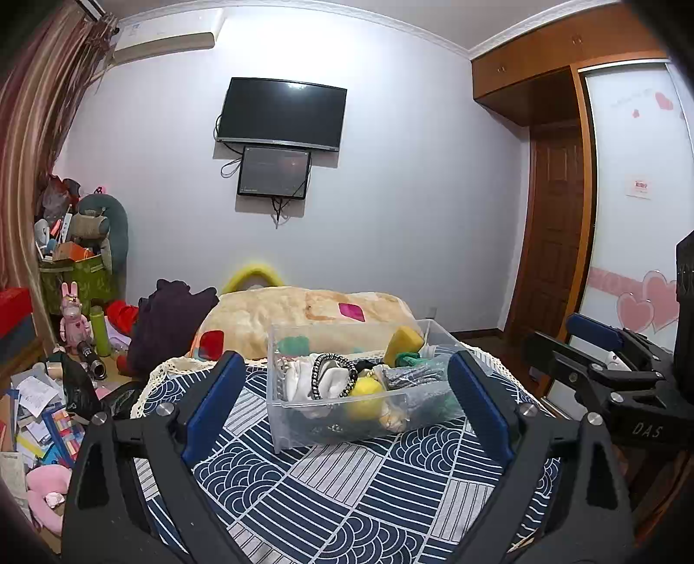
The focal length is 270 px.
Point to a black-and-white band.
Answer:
[333, 368]

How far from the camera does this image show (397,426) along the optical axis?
26.3 centimetres

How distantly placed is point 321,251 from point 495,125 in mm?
1828

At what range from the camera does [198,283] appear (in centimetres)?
147.0

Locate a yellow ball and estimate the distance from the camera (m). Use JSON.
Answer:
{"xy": [366, 391], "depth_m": 0.252}

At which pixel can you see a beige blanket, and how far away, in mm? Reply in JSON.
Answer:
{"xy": [312, 313], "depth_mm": 811}

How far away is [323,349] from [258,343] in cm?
33.5

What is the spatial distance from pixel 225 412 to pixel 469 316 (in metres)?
2.334

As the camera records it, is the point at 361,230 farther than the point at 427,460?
Yes

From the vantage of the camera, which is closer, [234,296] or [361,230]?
[234,296]

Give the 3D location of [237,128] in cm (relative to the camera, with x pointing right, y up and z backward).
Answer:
(-62.5, 86.7, -124.6)

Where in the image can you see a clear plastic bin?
[303,427]

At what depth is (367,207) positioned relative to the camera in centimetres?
163.8

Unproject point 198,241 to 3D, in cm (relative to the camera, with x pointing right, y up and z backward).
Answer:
(-88.7, 23.7, -140.7)

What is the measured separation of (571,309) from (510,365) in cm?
89.8

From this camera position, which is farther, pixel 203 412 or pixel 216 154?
pixel 216 154

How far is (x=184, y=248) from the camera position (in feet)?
4.562

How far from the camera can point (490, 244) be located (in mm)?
1988

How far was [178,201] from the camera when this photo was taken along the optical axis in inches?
51.54

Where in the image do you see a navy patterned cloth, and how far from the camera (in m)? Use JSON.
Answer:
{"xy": [348, 490], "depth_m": 0.194}

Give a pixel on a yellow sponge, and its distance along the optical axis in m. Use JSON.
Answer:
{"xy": [404, 339], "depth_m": 0.370}

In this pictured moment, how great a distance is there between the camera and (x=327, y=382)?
0.259 meters

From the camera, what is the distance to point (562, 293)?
153.6 cm
